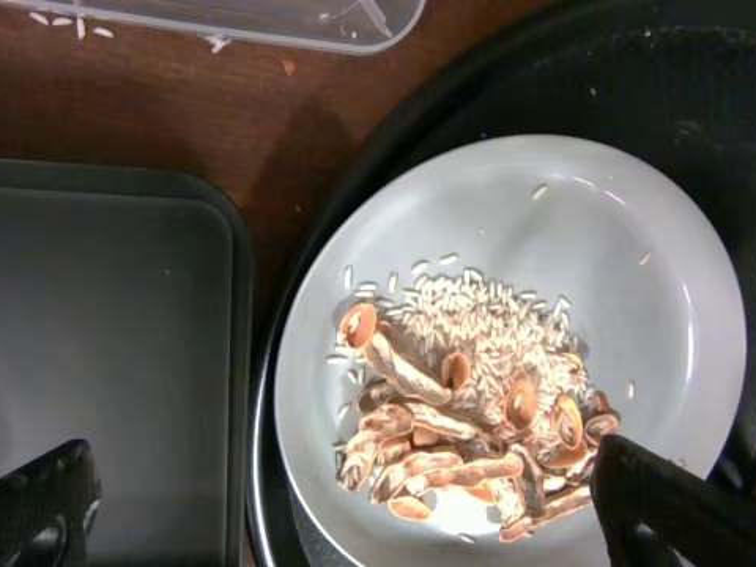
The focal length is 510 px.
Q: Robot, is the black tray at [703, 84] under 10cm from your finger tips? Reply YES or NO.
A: NO
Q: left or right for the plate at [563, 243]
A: Right, I think.
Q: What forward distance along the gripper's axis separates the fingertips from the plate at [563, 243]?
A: Around 5.1in forward.
